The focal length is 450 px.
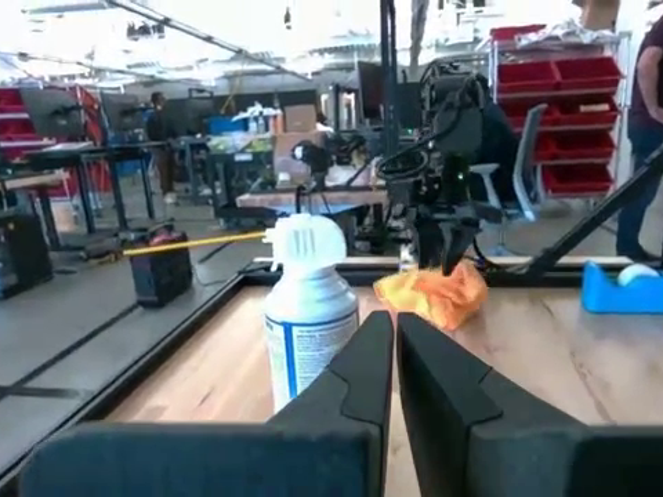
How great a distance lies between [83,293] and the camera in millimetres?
3422

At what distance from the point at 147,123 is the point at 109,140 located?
20.53 inches

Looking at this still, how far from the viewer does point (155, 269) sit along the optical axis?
301.0cm

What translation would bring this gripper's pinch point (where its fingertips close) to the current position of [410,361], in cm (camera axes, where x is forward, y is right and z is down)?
(-2.0, 0.0, 0.2)

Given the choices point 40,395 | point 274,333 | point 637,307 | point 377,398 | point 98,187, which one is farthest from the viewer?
point 98,187

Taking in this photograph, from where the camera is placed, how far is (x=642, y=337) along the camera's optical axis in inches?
21.70

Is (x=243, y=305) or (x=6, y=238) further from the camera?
(x=6, y=238)

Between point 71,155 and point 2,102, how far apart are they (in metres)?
0.746

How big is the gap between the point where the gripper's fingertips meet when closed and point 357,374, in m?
0.040

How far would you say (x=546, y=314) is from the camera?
0.641 meters

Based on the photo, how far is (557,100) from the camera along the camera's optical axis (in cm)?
427.2

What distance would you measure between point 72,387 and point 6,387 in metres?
0.331

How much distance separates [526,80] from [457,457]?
489.3 centimetres

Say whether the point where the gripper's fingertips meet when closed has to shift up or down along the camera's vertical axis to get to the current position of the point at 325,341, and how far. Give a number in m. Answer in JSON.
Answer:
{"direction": "down", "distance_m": 0.042}

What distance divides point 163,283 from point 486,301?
274.3 centimetres

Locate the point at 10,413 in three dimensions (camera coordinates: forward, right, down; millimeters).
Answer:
(1948, -1363, 702)

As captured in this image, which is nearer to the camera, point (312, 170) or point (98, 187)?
point (312, 170)

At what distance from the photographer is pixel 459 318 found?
619mm

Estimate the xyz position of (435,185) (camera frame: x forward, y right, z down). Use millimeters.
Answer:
(594, 140, -84)

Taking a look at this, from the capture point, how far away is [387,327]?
93mm

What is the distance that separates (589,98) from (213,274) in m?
3.857

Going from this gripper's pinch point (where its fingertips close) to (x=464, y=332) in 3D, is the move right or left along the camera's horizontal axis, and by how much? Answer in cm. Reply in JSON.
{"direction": "right", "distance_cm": 16.8}

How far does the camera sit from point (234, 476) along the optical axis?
0.119 feet

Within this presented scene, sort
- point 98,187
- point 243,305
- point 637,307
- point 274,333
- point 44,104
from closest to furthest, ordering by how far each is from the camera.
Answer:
1. point 274,333
2. point 637,307
3. point 243,305
4. point 44,104
5. point 98,187

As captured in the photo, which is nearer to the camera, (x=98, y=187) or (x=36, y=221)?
(x=36, y=221)

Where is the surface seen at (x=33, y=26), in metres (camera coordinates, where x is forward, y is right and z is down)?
(4.696, -3.027, -2.260)

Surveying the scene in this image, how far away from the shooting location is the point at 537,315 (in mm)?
638
